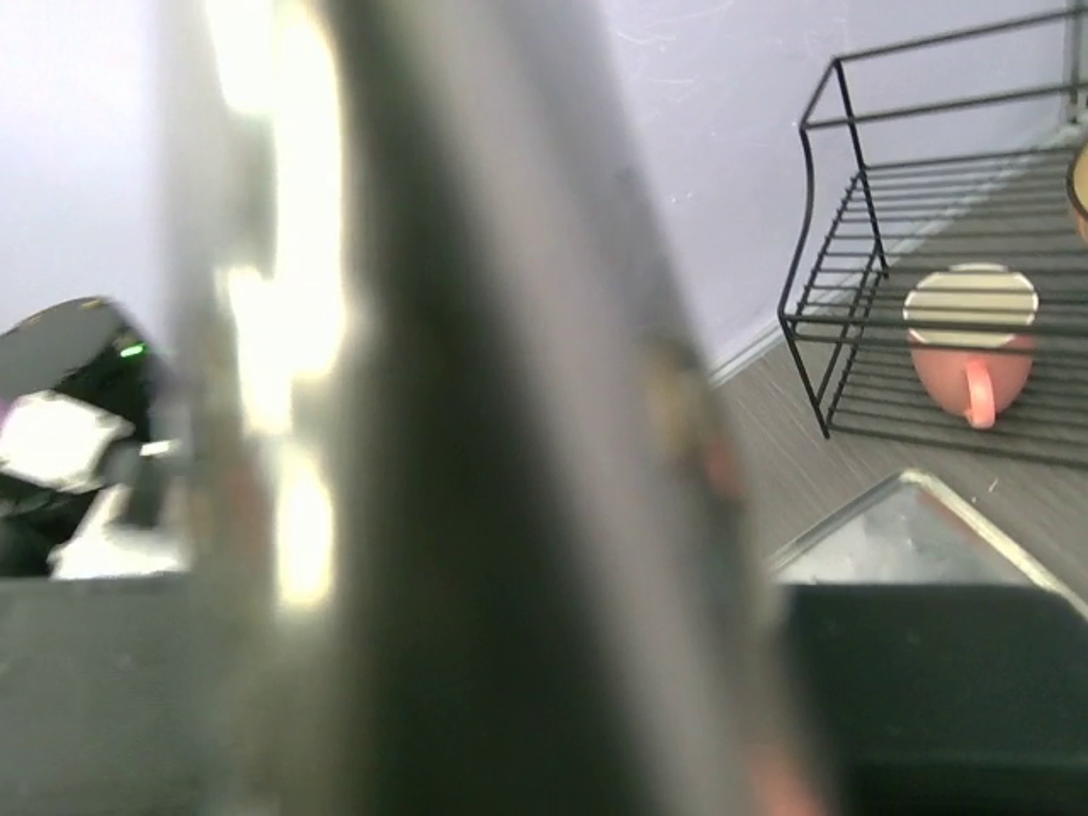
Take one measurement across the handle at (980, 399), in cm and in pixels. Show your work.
True size ≈ 4.8 cm
Edges: (980, 359), (980, 429)
Apparent size = 429 − 359 = 70 px
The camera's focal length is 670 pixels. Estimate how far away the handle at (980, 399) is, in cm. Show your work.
Distance from the camera = focal length × true size ÷ apparent size = 670 × 4.8 ÷ 70 = 45.9 cm
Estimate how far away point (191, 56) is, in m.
0.46
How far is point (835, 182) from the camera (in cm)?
67.7
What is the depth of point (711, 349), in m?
0.75
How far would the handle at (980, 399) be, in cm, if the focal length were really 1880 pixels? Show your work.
Distance from the camera = focal length × true size ÷ apparent size = 1880 × 4.8 ÷ 70 = 128.9 cm
